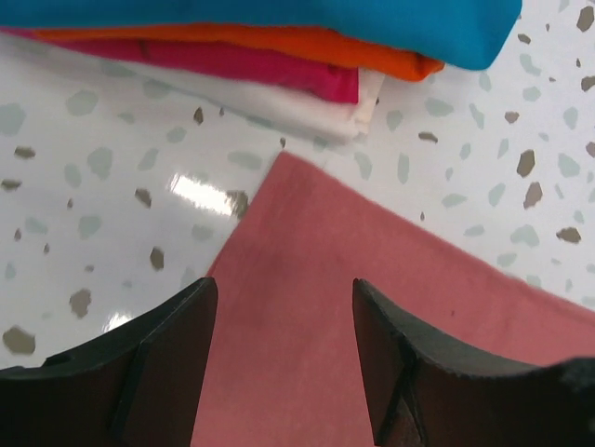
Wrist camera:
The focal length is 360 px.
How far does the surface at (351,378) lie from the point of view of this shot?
231 millimetres or so.
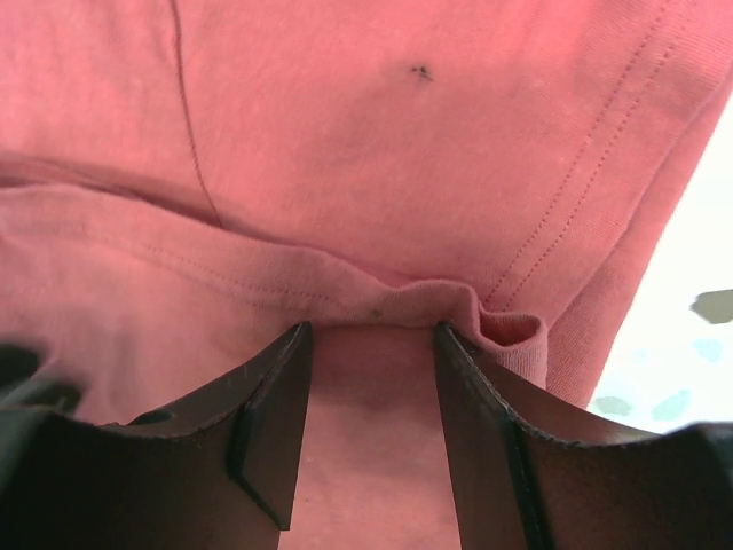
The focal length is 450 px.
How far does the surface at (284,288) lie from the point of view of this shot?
143 millimetres or so.
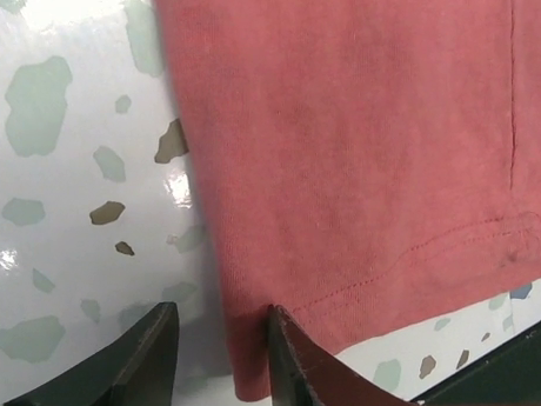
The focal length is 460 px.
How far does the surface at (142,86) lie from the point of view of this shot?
132 millimetres or so.
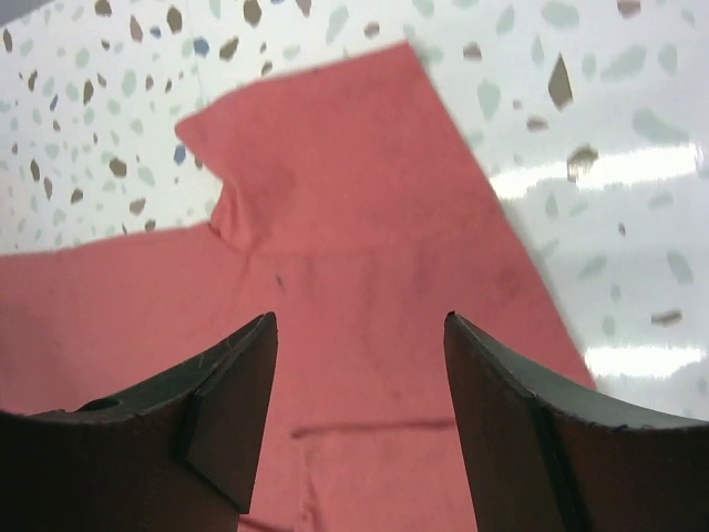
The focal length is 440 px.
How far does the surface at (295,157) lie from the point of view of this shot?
304 millimetres or so.
